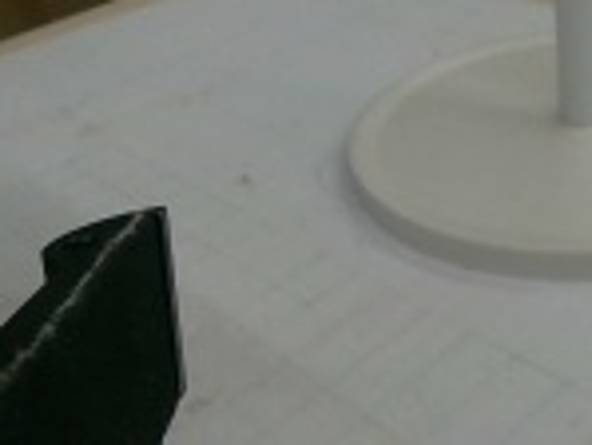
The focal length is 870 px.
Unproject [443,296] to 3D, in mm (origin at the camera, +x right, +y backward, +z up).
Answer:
(52, -301, -26)

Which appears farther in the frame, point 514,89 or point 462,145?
point 514,89

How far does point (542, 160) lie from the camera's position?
0.34 m

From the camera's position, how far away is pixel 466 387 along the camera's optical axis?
259 mm

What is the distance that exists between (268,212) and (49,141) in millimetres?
169

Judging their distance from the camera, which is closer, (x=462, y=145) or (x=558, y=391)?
(x=558, y=391)

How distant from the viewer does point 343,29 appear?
553mm

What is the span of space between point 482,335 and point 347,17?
340 millimetres

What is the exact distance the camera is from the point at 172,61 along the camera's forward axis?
55.8 centimetres

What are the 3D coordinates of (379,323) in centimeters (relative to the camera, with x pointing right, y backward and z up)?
(2.9, -29.6, -3.5)

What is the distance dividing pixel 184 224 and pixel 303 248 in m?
0.06

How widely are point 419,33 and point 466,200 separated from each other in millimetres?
219

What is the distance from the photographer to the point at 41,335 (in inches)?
2.92

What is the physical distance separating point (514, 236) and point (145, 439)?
22.9 cm

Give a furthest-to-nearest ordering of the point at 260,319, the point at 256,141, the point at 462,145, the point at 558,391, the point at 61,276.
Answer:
the point at 256,141 > the point at 462,145 > the point at 260,319 > the point at 558,391 > the point at 61,276

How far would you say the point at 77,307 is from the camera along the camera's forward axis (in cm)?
8.0

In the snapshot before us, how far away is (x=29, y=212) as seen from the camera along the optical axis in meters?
0.42

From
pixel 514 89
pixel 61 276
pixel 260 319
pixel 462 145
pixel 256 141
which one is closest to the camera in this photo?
pixel 61 276

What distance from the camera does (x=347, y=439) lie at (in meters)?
0.25

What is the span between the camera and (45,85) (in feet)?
1.85

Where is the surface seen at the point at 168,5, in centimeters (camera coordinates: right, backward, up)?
(-9.3, -66.8, 16.3)

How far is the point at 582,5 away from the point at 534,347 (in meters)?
0.15
